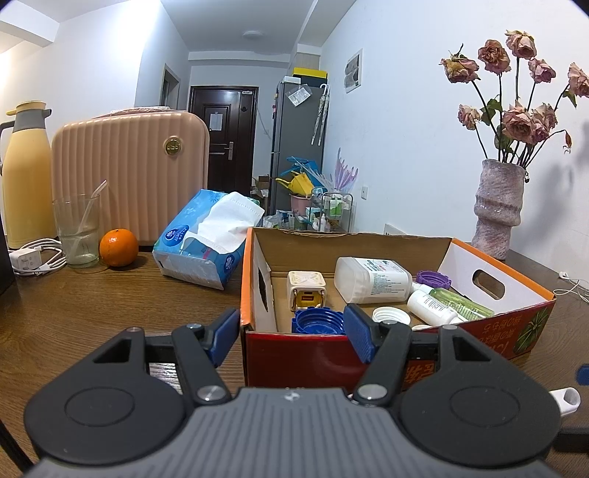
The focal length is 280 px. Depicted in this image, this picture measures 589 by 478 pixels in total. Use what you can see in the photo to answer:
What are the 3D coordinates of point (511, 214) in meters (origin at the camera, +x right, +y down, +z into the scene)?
(0.520, -0.074, 0.502)

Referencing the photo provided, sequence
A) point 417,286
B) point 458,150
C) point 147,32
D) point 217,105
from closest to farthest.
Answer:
point 417,286, point 458,150, point 147,32, point 217,105

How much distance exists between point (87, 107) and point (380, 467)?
3.121 meters

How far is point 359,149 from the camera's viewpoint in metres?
1.977

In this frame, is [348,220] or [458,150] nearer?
[458,150]

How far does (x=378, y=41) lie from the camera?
1.511 metres

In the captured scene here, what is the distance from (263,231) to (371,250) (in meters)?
0.158

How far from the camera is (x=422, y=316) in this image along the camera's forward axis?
0.282m

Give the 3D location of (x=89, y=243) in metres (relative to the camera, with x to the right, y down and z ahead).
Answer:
(-0.323, -0.003, 0.348)

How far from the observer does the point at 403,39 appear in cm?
119.9

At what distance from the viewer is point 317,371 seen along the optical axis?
157 mm

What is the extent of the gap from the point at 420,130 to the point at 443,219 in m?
0.492

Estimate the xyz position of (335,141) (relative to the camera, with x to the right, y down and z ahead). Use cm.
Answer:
(41.1, -102.9, 256.1)

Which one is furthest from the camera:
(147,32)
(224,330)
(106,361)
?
(147,32)

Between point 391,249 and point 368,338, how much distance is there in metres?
0.315

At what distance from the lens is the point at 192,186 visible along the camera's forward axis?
414 mm

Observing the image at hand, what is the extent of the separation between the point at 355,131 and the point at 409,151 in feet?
2.764

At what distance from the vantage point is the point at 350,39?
6.567 ft

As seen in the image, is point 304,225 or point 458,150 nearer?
point 458,150

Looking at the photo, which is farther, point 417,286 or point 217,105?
point 217,105

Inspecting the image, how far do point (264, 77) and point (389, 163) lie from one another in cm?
363.3

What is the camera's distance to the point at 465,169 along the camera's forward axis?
3.020ft

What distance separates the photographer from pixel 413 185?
1.308 meters
